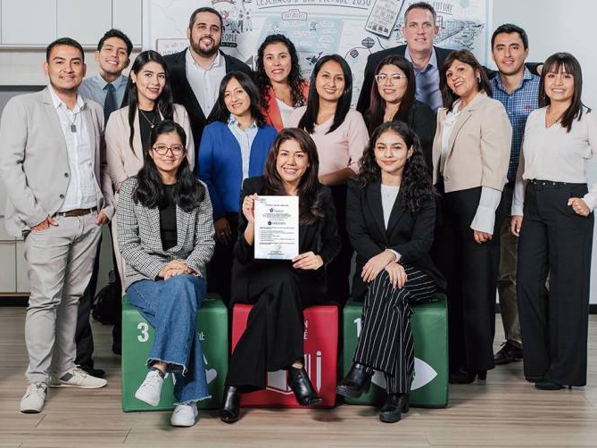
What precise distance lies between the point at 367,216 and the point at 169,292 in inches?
35.0

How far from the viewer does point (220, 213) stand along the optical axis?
4260 millimetres

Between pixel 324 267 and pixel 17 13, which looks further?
pixel 17 13

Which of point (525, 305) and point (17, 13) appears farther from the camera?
point (17, 13)

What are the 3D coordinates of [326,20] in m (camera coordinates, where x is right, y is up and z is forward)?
(0.15, 1.12, 5.11)

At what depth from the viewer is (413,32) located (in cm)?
479

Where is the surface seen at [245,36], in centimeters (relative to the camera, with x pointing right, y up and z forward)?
(-29, 103, 507)

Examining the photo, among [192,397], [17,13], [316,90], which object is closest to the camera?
[192,397]

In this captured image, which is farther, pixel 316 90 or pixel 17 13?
pixel 17 13

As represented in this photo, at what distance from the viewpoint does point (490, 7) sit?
513cm

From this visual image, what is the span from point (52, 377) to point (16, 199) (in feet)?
2.74

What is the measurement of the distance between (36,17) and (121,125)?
247cm

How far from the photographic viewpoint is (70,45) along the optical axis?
12.5ft

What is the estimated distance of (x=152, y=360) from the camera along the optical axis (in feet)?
11.4

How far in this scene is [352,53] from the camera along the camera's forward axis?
16.8ft

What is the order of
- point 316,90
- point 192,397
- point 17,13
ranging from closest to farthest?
point 192,397, point 316,90, point 17,13

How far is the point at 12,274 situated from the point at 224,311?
114 inches

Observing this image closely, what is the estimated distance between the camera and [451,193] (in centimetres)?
415

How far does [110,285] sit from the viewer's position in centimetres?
573

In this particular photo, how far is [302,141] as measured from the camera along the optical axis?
12.1 feet

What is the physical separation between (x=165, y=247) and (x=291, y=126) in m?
1.02

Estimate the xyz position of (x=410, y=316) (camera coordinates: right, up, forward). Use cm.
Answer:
(45, -37, 372)

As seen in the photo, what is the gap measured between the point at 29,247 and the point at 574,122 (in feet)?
7.74
